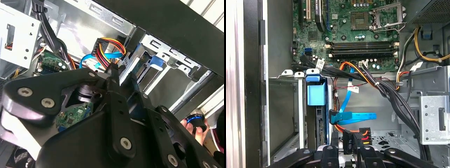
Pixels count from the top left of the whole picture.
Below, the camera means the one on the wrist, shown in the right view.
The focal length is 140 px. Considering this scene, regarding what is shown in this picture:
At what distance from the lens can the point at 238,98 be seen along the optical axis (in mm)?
350

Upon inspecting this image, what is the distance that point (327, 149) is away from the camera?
0.11m

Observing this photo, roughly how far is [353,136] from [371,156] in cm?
4.9

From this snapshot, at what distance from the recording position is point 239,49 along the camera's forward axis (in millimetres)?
352

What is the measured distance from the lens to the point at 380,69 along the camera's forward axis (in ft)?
1.04

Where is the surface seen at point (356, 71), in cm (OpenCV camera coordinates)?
(3.9, -2.8, 27.5)

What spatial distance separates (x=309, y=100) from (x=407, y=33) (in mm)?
287

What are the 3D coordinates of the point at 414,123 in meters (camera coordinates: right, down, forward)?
(0.117, 0.057, 0.208)

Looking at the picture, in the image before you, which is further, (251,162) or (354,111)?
(354,111)

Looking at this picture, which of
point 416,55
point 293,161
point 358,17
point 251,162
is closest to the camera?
point 293,161

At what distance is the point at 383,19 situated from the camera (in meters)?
0.32

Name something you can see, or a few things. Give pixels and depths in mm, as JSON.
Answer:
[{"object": "disk", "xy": [316, 94], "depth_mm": 181}]

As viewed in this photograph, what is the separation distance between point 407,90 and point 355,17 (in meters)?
0.20

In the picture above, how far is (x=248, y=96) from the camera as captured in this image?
16.8 centimetres

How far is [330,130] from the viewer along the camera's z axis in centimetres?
19.0

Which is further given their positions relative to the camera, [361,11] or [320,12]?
[361,11]

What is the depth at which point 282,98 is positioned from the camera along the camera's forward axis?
0.890 ft

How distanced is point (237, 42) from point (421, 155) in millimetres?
459
